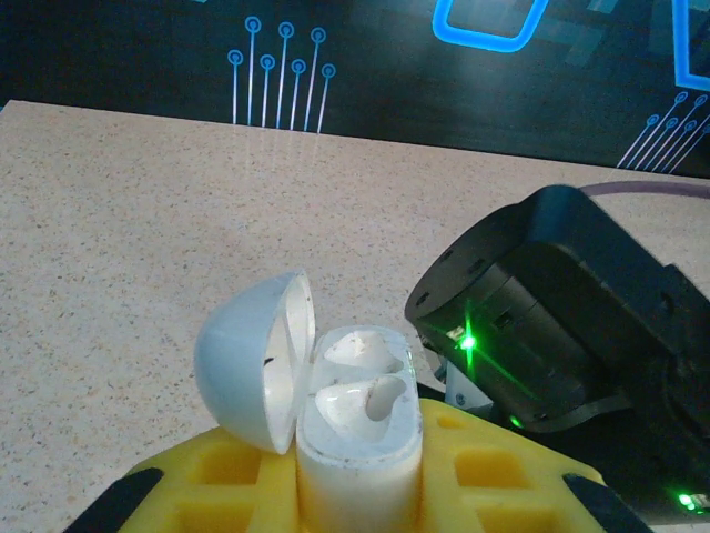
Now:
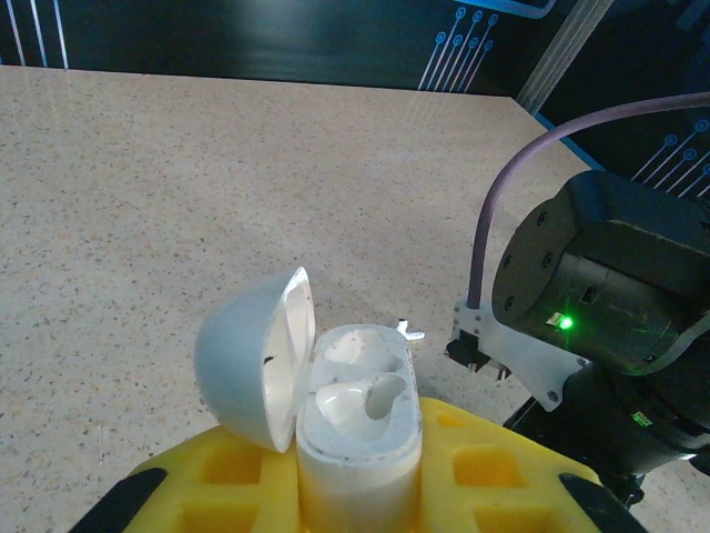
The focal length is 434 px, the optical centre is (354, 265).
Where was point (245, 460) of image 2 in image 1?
on the gripper
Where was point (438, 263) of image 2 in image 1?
hidden
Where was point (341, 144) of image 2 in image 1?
hidden
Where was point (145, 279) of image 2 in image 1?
[363, 317]
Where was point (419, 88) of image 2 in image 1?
[618, 166]
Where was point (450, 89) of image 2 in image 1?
[653, 169]
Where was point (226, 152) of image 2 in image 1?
[432, 215]
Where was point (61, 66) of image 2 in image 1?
[315, 131]
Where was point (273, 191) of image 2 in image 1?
hidden
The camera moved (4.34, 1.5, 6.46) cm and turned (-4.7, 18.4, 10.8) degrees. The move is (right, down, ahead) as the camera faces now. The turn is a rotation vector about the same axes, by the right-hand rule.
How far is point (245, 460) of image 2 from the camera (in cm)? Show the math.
In image 1: it moves with the camera, so can't triangulate
Estimated depth ≈ 7.0 cm
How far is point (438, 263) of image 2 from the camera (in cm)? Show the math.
In image 1: hidden, so can't triangulate
Estimated depth ≈ 44.0 cm
